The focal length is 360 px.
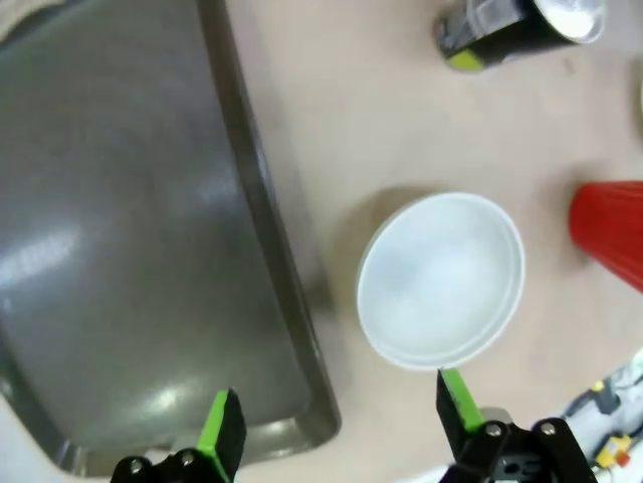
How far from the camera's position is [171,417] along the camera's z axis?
10.08 inches

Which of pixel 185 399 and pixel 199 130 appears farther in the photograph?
pixel 185 399

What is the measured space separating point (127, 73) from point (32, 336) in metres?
0.200

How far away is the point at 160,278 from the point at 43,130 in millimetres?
126

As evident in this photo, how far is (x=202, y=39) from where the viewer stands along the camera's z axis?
0.610 ft

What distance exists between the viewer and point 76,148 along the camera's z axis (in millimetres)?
185

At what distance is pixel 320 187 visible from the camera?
23.4 cm

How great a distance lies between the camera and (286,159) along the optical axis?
22.3cm

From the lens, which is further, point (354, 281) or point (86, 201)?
point (354, 281)

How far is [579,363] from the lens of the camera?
14.03 inches

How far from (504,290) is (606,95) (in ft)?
0.807

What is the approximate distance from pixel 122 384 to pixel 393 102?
0.281 meters

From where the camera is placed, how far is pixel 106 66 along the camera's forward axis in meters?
0.174

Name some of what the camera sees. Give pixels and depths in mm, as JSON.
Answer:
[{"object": "tray", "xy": [121, 231], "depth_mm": 206}]

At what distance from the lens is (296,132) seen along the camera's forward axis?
0.219m

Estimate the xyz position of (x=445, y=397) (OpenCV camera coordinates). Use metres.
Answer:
(0.052, 0.059, 0.130)

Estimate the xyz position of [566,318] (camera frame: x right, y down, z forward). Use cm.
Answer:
(27.8, 7.6, 32.9)

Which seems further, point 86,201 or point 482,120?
point 482,120
